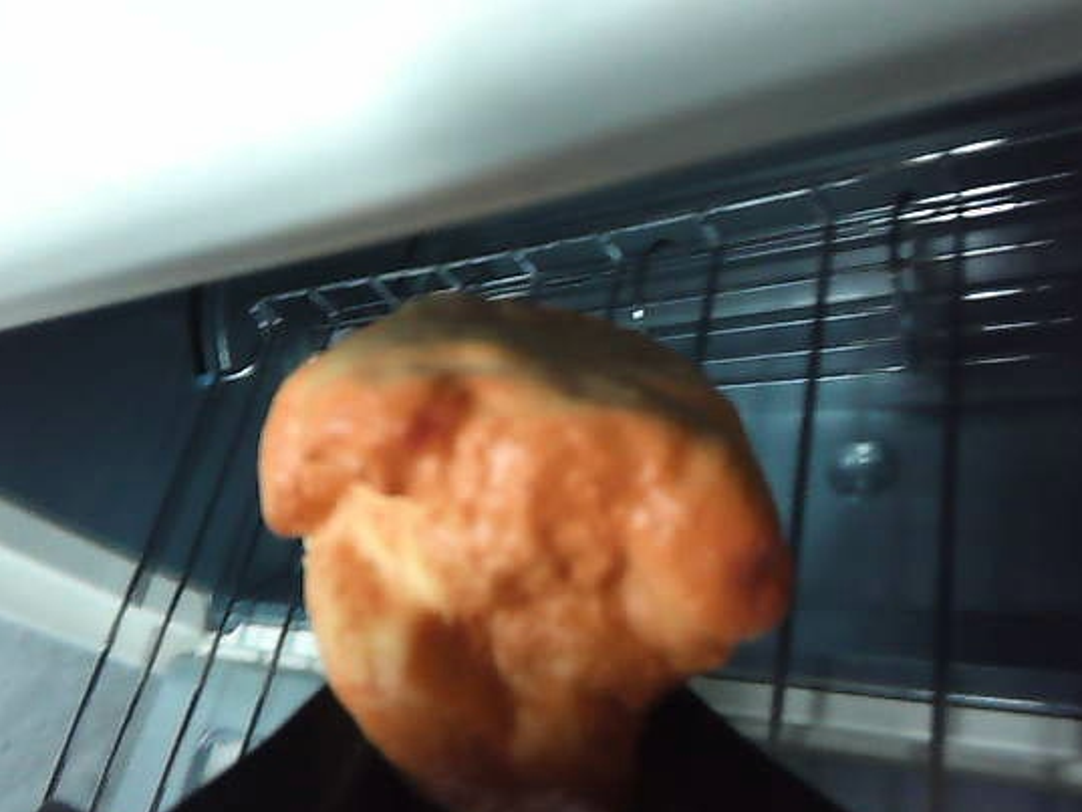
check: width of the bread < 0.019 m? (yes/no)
no
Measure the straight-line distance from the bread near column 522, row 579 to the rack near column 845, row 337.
0.174 m
